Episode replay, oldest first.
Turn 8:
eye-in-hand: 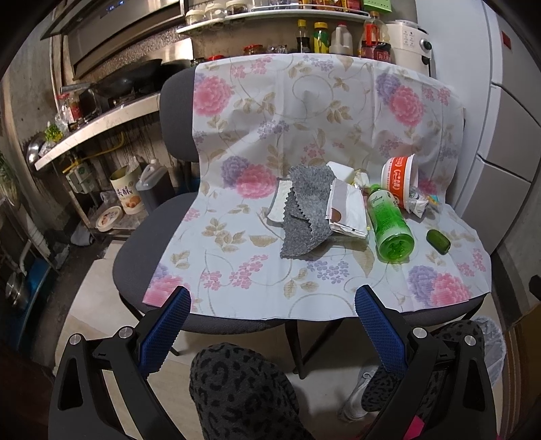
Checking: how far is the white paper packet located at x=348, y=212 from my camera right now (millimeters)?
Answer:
344
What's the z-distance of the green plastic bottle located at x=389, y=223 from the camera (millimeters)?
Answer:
312
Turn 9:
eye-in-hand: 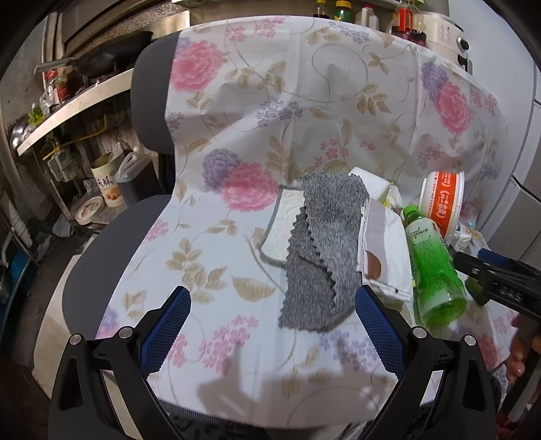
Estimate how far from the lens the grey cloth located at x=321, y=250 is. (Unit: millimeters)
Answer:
218
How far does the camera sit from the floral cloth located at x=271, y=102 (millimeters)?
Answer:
280
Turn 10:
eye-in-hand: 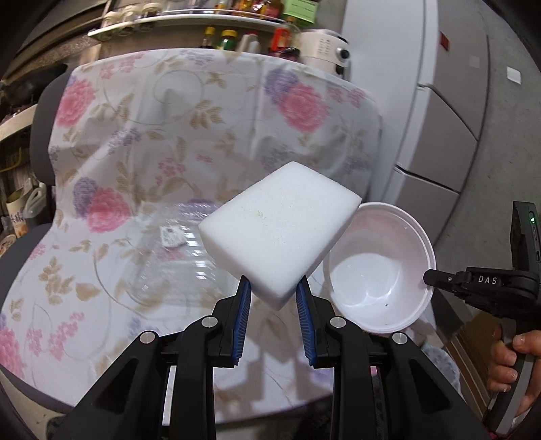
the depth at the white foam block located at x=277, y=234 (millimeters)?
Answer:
132
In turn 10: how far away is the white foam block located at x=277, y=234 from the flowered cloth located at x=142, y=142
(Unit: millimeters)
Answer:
320
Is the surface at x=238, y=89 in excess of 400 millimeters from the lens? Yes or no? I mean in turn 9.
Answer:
No.
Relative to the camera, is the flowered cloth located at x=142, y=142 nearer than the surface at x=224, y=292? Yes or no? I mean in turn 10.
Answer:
No.
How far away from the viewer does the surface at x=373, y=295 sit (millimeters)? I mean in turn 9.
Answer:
95
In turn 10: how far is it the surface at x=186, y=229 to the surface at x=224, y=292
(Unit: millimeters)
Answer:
149
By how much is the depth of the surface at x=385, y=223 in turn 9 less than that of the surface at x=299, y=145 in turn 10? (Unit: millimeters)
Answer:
164
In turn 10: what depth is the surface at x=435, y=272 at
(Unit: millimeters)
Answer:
177
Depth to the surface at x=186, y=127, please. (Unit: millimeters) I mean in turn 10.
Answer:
313
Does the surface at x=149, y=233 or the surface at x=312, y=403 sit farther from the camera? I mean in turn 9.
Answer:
surface at x=149, y=233
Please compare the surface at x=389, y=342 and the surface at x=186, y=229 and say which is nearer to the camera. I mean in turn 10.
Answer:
surface at x=389, y=342
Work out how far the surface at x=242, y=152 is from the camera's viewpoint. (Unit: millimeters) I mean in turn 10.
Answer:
371
